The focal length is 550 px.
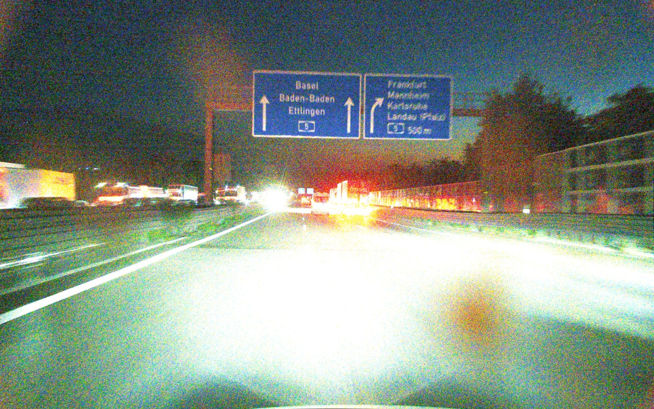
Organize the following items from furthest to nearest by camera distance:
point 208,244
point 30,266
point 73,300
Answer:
1. point 208,244
2. point 30,266
3. point 73,300

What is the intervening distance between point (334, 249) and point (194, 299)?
9.24m

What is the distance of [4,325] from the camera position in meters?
6.60

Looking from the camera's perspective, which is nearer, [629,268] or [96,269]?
[96,269]

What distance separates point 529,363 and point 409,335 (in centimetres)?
140

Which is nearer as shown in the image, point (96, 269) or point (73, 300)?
point (73, 300)

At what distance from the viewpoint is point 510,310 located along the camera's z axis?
7.77 m

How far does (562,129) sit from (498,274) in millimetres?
29777

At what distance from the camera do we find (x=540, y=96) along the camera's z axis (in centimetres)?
4028

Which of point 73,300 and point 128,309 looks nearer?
point 128,309

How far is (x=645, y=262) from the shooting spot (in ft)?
48.3

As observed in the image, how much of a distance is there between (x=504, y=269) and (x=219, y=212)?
22.2 metres

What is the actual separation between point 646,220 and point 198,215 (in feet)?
60.4

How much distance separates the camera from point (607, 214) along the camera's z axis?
2113 centimetres

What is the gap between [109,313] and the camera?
290 inches

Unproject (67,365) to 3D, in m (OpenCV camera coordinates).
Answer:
(-2.40, 1.42, 4.98)

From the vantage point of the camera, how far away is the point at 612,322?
6.97 m

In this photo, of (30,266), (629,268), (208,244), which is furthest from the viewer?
(208,244)

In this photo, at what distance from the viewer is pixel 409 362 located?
205 inches

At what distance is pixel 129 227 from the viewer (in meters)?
15.8

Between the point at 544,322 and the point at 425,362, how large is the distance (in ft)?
8.58

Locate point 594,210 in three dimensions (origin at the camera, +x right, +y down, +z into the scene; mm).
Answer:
(11282, 380, 23700)

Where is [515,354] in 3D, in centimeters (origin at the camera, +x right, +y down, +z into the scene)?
(185, 148, 554)
